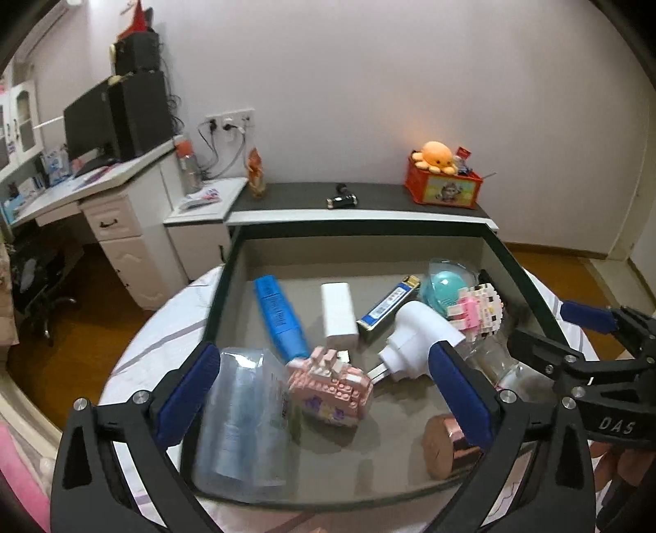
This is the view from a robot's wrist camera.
- If the centre marker had to be moved to sit on the copper-coloured lid, should the marker go right or left? Answer in JSON.
- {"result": "right"}
- Which way, left or right, is the wrong direction to pan the camera to centre the copper-coloured lid? Answer in JSON.
- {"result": "left"}
